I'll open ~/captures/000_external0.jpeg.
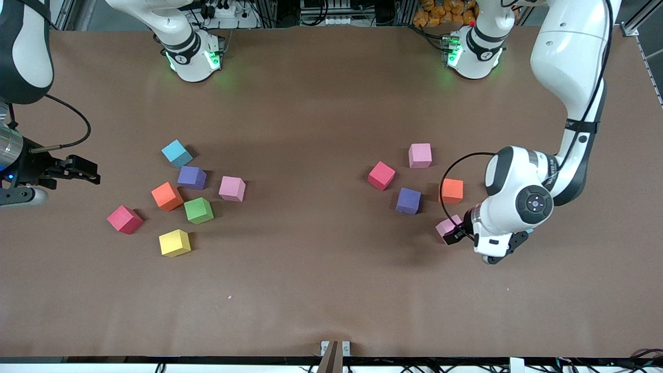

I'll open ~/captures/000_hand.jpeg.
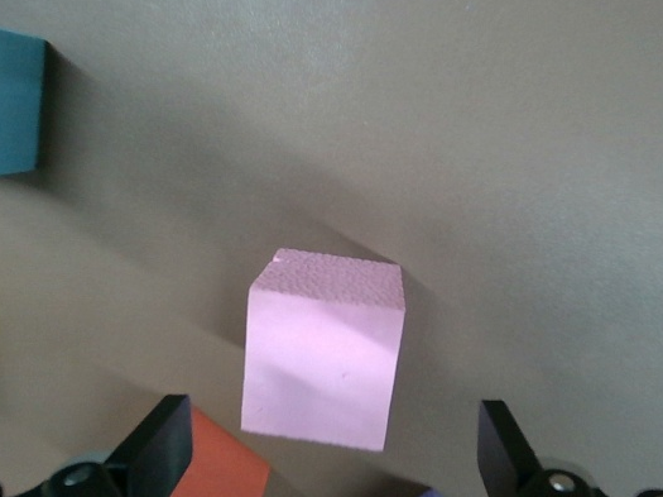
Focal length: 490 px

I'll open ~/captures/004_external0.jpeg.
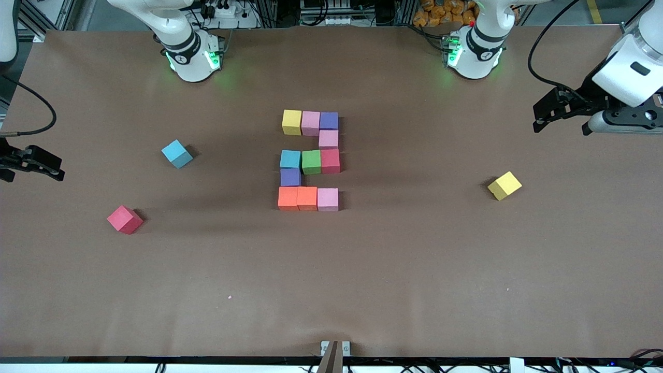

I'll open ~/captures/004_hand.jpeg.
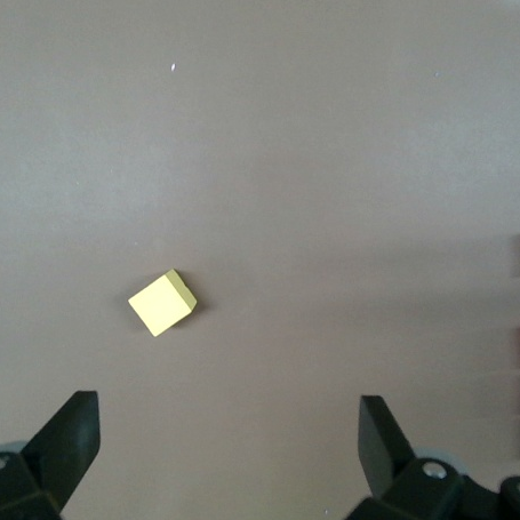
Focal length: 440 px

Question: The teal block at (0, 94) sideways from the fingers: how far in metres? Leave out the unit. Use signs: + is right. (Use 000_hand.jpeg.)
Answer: -0.14

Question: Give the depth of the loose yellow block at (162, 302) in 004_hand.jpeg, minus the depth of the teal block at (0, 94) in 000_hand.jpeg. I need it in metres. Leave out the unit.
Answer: 0.37

